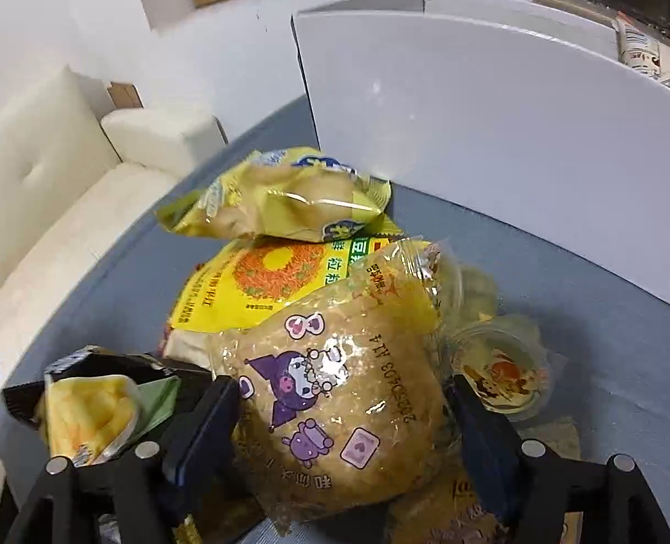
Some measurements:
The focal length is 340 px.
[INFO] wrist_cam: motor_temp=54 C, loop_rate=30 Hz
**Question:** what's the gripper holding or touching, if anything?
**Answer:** clear packet with purple cartoon print

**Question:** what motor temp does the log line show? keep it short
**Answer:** 54 C

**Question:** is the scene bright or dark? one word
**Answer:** bright

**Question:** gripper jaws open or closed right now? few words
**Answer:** open, jaws apart

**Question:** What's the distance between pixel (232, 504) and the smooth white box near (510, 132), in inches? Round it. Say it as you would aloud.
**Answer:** eight inches

